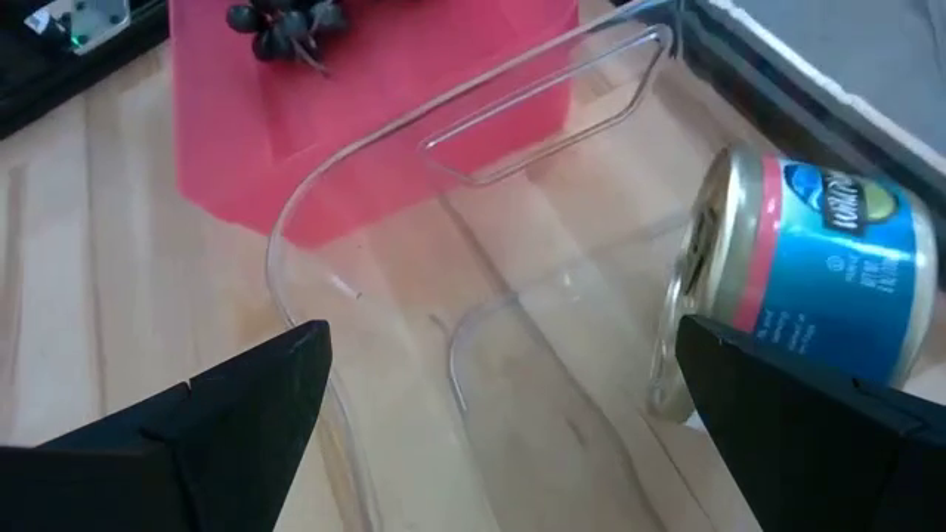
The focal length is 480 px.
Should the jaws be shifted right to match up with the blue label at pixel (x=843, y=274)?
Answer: yes
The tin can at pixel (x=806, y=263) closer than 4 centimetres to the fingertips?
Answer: no
